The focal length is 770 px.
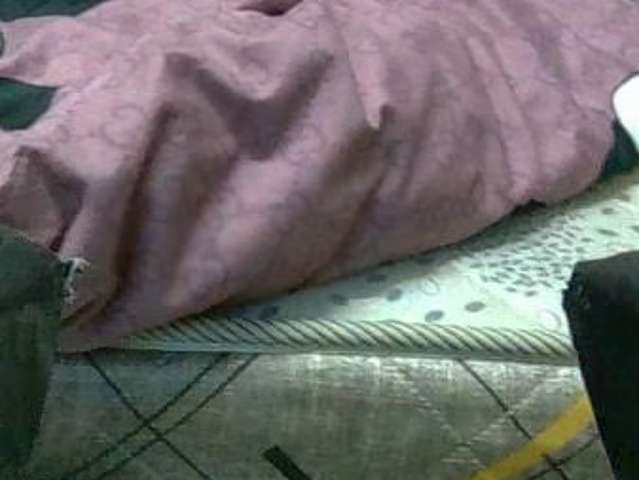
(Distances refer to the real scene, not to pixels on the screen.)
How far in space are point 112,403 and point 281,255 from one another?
0.284 feet

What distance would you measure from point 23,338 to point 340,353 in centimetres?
21.8

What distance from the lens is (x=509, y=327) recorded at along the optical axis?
1.018ft

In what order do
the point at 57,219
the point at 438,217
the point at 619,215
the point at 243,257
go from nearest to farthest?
the point at 57,219
the point at 243,257
the point at 438,217
the point at 619,215

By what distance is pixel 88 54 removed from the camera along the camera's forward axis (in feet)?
1.357

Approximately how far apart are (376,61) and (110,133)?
0.113 m

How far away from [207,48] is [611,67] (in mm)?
251

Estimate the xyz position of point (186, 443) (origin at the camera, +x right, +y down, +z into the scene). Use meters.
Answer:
(-0.051, 0.078, 0.297)

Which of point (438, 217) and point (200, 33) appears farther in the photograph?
point (438, 217)

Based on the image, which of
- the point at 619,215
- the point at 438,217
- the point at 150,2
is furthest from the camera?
the point at 150,2

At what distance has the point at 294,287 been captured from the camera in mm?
302

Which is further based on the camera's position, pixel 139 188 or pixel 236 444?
pixel 236 444

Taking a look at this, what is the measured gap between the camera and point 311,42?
0.273m

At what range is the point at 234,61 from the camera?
0.867 feet

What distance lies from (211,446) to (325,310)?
0.069 m

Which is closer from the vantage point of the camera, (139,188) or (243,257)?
(139,188)

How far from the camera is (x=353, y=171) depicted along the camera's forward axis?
0.282 meters

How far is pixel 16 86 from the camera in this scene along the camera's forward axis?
1.267 ft

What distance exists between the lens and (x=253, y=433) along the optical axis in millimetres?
297

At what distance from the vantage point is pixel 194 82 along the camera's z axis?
25.4 centimetres

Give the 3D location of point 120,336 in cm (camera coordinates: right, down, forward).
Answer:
(-6.9, 3.4, 26.5)

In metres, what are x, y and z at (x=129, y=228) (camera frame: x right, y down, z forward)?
(-0.060, -0.004, 0.240)

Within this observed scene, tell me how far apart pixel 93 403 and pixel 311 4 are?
169 mm
